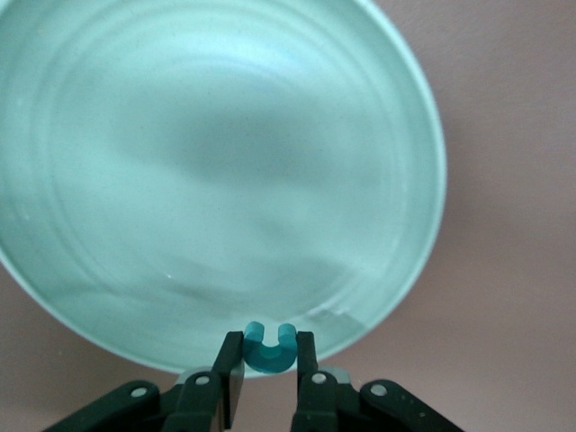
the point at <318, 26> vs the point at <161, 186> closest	the point at <318, 26>
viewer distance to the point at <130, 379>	23cm
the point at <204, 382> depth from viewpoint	12cm
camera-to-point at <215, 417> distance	10cm
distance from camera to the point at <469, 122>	16cm
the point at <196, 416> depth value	9cm
